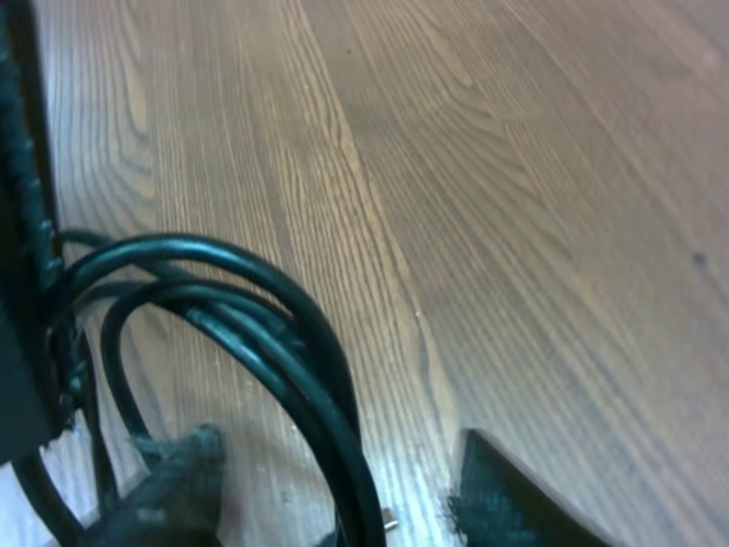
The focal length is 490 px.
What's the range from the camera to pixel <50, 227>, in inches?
about 3.2 in
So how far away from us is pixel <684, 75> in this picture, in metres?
about 0.461 m
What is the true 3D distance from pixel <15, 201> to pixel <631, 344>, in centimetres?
about 34.2 cm
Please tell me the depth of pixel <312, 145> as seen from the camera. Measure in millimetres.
about 398 mm
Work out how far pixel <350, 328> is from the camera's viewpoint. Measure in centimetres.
about 32.0 cm
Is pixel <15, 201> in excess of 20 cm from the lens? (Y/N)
N
